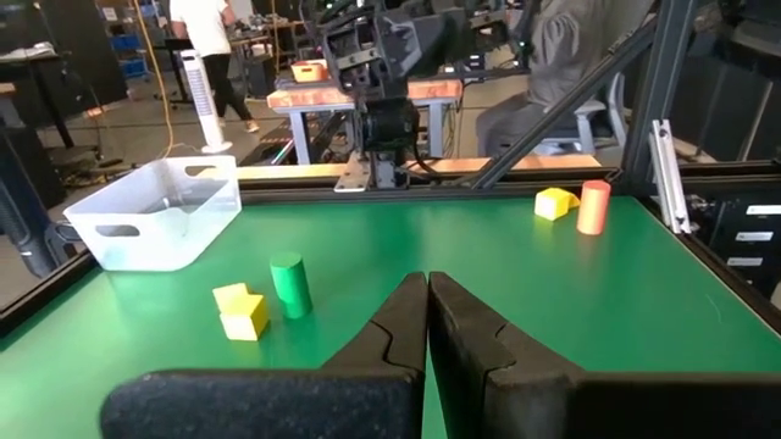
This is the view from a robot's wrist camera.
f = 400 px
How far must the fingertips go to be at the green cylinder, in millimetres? 273mm
